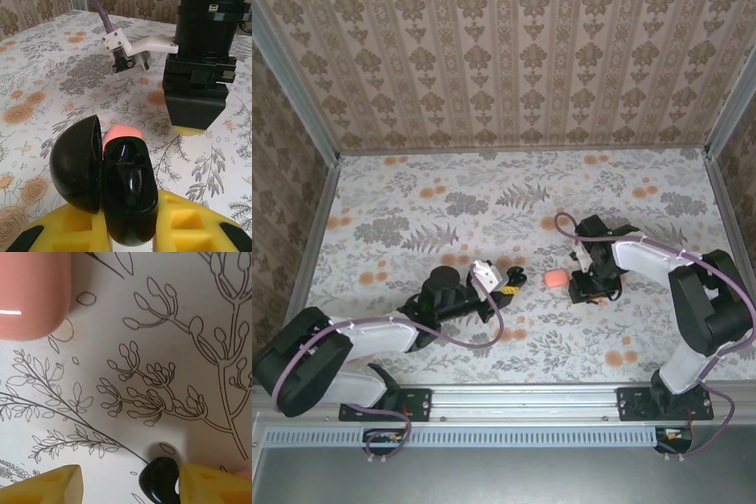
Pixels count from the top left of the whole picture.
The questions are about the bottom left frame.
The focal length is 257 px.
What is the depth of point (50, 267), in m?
0.062
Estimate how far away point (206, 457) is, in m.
0.096
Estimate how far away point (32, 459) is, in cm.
11.5
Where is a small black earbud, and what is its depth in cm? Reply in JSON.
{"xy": [160, 483], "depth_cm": 9.5}
